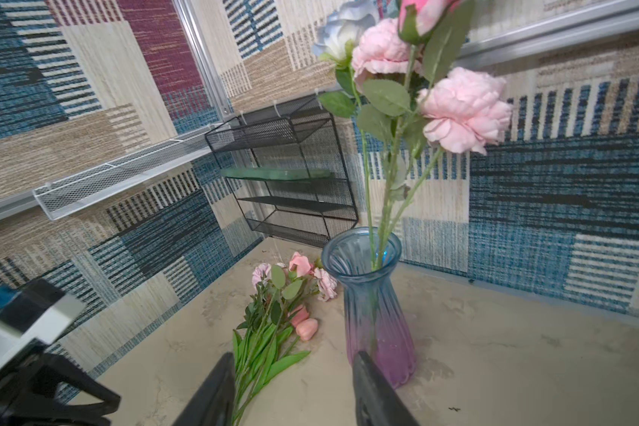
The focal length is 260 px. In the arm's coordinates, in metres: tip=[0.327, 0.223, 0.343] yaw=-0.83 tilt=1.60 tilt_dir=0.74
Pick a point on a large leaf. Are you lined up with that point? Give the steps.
Large leaf: pixel (385, 93)
Spot straight below the gripper: below the picture
Error right in the picture ≈ 0.107 m
Error up in the picture ≈ 0.209 m
Picture right, in the arm's axes = (cos(yaw), sin(yaw)) = (cos(-0.83), sin(-0.83)) = (0.675, -0.738)
Picture up, in the arm's axes = (-sin(yaw), cos(yaw)) = (0.738, 0.675)
Move = error right · picture right + error up · picture up = 0.107 · (0.675, -0.738) + 0.209 · (0.738, 0.675) = (0.226, 0.062) m
Target = tip + move = (0.327, 0.223) + (0.226, 0.062) = (0.553, 0.285) m
Distance to move = √(0.226² + 0.062²) = 0.234 m
Lined up (within 0.02 m)? 0.234 ≥ 0.02, so no
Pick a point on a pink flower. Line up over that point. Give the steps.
Pink flower: pixel (466, 109)
Spot straight below the gripper: below the picture
Error right in the picture ≈ 0.157 m
Error up in the picture ≈ 0.166 m
Picture right, in the arm's axes = (cos(yaw), sin(yaw)) = (cos(-0.83), sin(-0.83)) = (0.675, -0.738)
Picture up, in the arm's axes = (-sin(yaw), cos(yaw)) = (0.738, 0.675)
Move = error right · picture right + error up · picture up = 0.157 · (0.675, -0.738) + 0.166 · (0.738, 0.675) = (0.228, -0.004) m
Target = tip + move = (0.327, 0.223) + (0.228, -0.004) = (0.555, 0.219) m
Distance to move = √(0.228² + (-0.004)²) = 0.228 m
Lined up already (within 0.02 m)? 0.228 ≥ 0.02, so no
